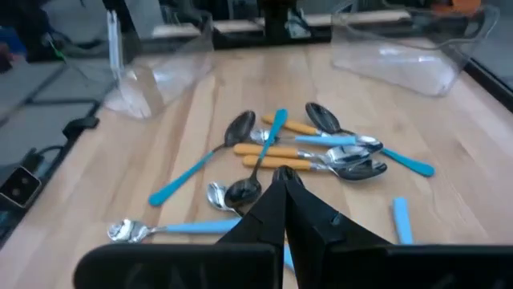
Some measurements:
If the picture were gradually cropped from its right side, which of the blue handle near <421, 168> or the orange handle near <271, 163> would survive longer?
the orange handle
Working leftmost-first in the camera view, which should be grasped before the other, the blue handle near <421, 168> or the orange handle near <271, 163>?
the orange handle
